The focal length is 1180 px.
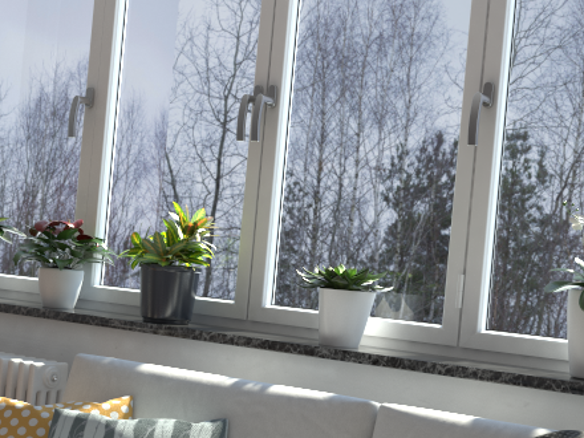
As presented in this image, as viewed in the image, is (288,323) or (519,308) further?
(288,323)

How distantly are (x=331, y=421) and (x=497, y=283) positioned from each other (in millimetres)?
711

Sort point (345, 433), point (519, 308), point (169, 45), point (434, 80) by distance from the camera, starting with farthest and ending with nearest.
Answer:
1. point (169, 45)
2. point (434, 80)
3. point (519, 308)
4. point (345, 433)

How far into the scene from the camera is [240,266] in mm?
3764

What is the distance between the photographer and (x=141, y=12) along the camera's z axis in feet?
13.7

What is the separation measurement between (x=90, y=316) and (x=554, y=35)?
5.53 feet

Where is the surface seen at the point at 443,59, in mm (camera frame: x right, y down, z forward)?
(443, -465, 3432)

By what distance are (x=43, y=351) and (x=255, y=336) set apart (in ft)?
2.90

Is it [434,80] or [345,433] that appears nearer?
[345,433]

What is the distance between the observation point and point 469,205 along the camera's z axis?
130 inches

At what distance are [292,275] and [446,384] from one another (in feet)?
2.62

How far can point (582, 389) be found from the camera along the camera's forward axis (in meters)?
2.79

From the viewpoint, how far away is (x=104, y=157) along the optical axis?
4177mm

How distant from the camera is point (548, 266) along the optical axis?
125 inches

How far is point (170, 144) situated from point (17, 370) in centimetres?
91

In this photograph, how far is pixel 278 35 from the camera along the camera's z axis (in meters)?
3.75

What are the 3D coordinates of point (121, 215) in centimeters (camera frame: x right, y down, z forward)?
(-59, -1, 415)

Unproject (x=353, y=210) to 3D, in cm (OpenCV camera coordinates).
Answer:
(19, -3, 357)

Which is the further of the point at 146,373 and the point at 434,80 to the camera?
the point at 434,80

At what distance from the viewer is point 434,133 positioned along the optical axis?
3.43 meters

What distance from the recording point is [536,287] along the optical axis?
10.5 ft

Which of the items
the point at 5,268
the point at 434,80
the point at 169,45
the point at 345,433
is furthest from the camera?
the point at 5,268

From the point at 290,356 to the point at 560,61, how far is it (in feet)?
3.67
